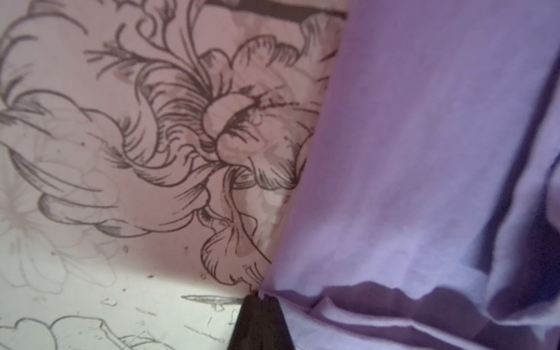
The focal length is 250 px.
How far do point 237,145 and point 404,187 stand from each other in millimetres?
53

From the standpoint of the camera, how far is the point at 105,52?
59mm

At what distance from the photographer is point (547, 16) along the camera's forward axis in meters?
0.067

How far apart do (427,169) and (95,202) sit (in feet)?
0.334

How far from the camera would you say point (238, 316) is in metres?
0.084

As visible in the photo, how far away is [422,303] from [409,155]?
6.0 centimetres

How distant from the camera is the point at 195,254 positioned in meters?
0.087

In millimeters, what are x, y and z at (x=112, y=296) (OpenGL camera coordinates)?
(-61, -41, -88)

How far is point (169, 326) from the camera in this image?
0.323 ft

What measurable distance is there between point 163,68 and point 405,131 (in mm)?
69

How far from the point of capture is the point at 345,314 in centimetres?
10.0

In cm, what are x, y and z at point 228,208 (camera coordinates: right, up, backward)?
(-1.7, -1.0, -8.2)

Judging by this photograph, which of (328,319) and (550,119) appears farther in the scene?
(328,319)

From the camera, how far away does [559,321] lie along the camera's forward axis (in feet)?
0.276

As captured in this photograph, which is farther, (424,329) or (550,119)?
(424,329)

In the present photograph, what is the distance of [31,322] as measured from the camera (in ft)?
0.286

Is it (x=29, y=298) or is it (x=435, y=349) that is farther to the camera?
(x=435, y=349)
